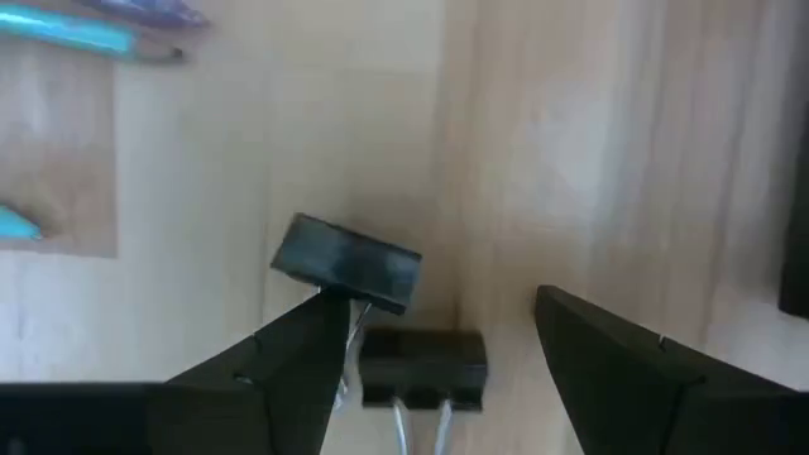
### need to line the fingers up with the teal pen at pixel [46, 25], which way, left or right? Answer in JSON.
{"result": "left"}

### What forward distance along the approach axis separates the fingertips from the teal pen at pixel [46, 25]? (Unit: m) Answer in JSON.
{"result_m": 0.019}

